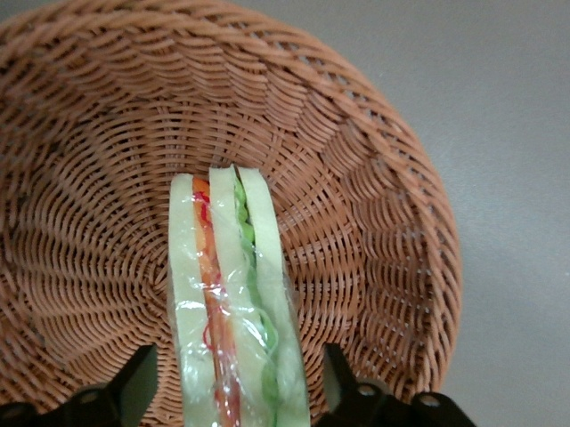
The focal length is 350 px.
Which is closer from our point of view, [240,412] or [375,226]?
[240,412]

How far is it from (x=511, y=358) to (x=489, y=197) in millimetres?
118

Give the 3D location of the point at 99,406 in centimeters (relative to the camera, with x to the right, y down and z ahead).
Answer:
(-5.3, 5.4, 9.7)

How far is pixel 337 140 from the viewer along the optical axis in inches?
6.75

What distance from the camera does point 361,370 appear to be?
21.1cm

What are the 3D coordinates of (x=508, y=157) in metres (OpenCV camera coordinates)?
(0.135, -0.037, 0.209)

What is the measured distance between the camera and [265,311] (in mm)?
140

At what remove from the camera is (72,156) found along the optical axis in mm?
195

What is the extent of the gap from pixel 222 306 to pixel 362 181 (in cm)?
9.5

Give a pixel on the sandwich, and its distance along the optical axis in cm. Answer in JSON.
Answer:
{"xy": [233, 311], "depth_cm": 13.5}

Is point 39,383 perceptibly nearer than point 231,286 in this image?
No

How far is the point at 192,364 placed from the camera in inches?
5.03

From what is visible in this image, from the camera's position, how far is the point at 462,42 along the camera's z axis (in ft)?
0.638

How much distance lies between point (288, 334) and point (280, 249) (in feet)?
0.125

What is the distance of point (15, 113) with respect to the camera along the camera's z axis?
0.557ft

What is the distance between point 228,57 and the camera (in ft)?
0.506

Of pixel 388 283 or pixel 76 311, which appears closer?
pixel 388 283

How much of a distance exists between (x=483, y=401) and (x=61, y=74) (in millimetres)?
330
